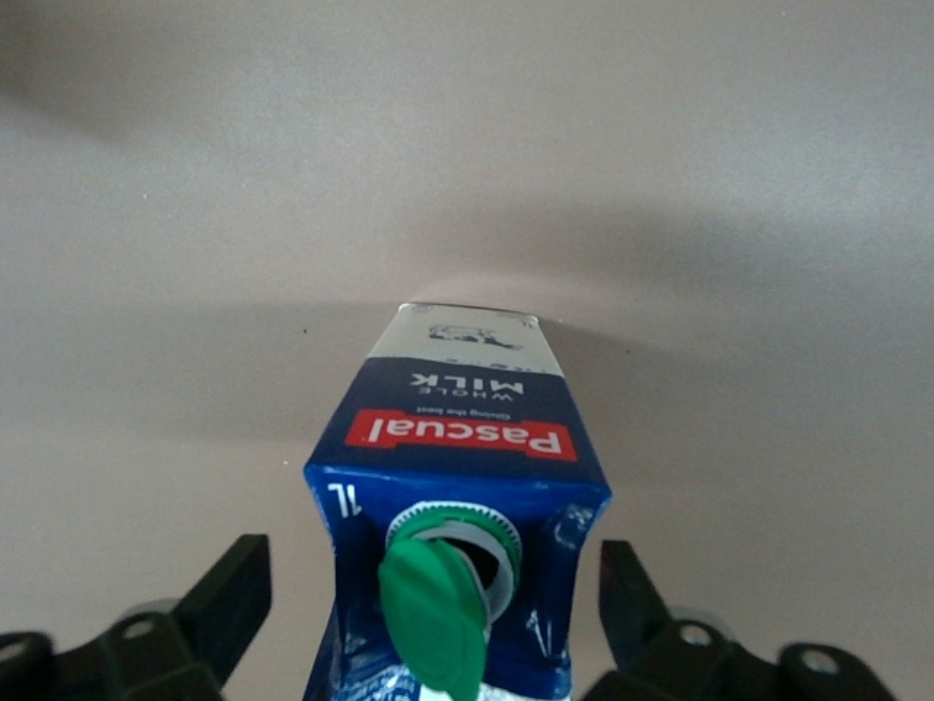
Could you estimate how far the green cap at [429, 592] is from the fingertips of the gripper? around 5.4cm
